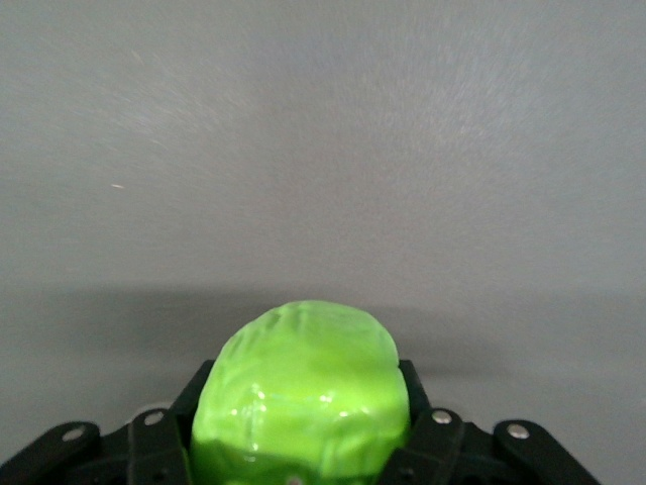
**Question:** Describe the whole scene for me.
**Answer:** A glossy, bright green rounded object with a wrinkled surface sits between two black gripper fingers at the bottom of the frame. Behind it is a plain grey surface with a soft darker band of shadow. Nothing else of note is in view.

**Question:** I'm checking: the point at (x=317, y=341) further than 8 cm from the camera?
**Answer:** Yep.

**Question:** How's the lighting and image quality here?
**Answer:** Lighting is dim and soft overall, the image is a bit grainy, and there are small bright reflections in the lower part.

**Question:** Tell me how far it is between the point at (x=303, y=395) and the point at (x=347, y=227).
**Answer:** Roughly 10.2 cm.

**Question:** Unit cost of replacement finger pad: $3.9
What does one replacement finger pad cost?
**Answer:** One replacement finger pad costs $3.9.

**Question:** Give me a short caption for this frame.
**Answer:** Shiny green rounded object between black gripper fingers against a plain grey surface.

